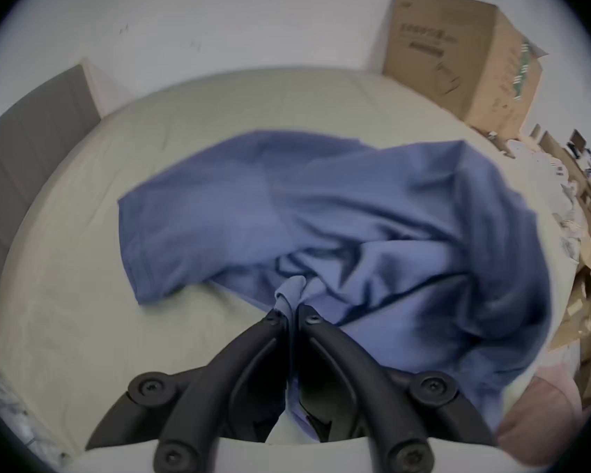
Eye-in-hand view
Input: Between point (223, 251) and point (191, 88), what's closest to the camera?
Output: Point (223, 251).
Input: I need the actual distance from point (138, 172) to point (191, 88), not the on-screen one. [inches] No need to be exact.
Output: 27 inches.
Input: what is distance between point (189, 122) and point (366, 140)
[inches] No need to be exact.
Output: 15 inches.
